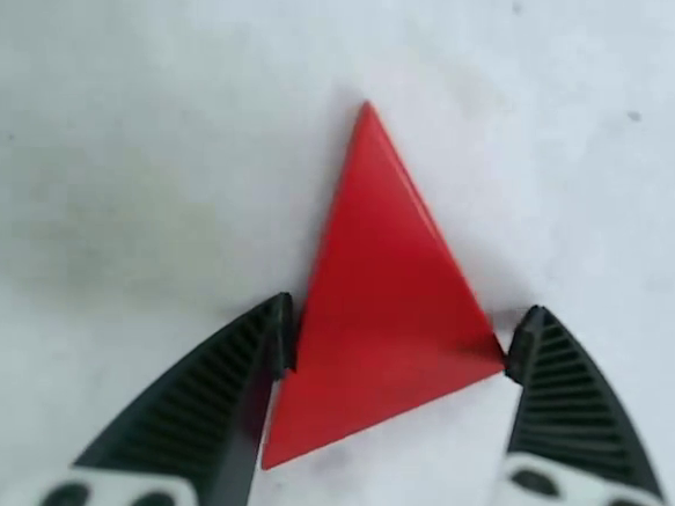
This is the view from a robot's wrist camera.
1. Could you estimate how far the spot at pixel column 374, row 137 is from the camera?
101 mm
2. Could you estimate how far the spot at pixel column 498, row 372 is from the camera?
123 mm
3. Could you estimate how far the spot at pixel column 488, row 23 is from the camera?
93 mm
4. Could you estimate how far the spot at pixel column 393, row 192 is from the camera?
106 mm
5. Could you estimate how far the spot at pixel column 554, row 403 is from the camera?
92 mm
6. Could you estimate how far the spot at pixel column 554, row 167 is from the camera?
104 mm
